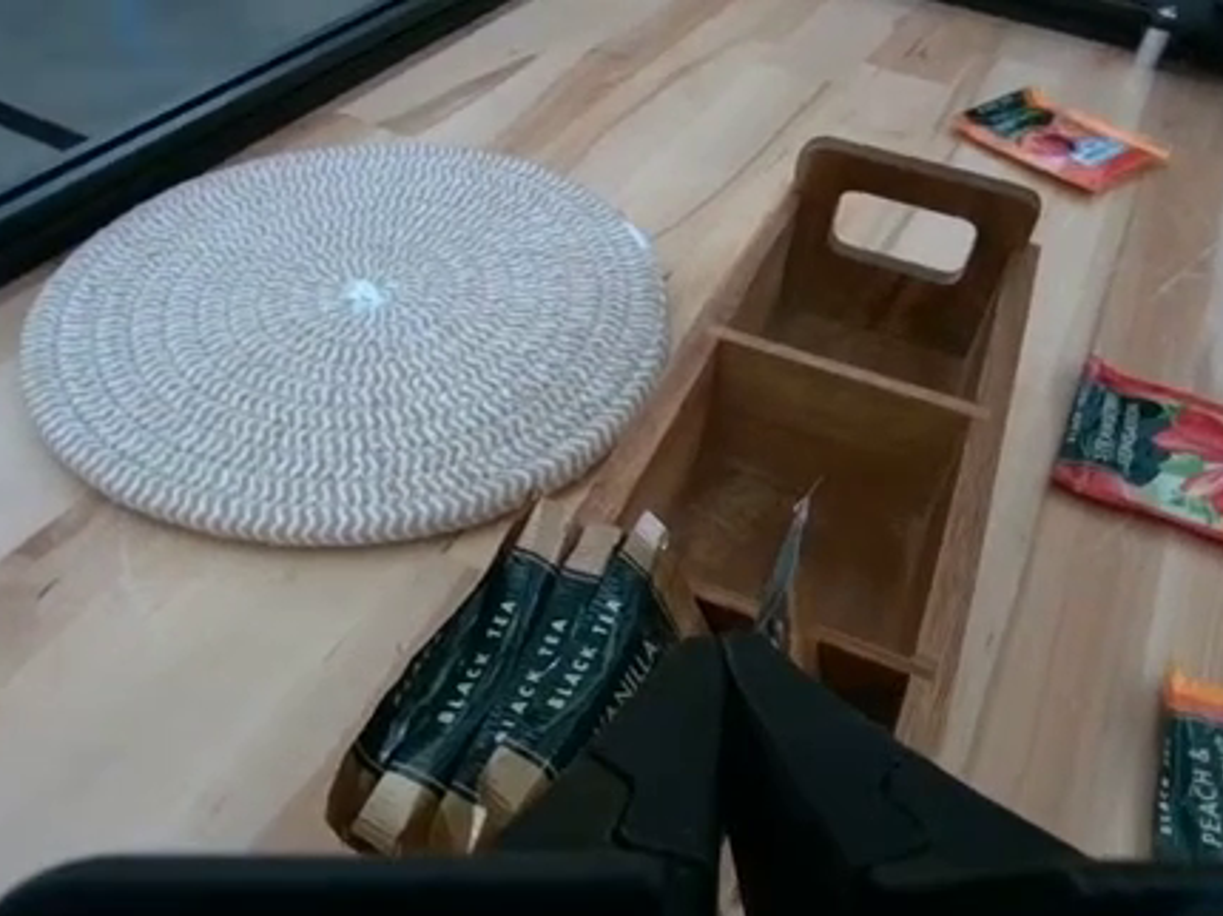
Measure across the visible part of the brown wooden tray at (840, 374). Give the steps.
True size ~ 7.7 cm
Opposite edges: (664, 382), (995, 467)
Size in pixels = sqrt((995 - 664)**2 + (467 - 382)**2) = 342 px
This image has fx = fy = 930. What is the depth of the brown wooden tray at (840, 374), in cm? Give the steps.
Depth = focal length * true size / size in pixels = 930 * 7.7 / 342 = 20.9 cm
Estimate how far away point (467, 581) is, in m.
0.232
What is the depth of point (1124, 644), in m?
0.233
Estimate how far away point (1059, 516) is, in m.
0.261
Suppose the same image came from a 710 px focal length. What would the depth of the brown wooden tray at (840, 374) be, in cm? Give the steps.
Depth = focal length * true size / size in pixels = 710 * 7.7 / 342 = 16.0 cm
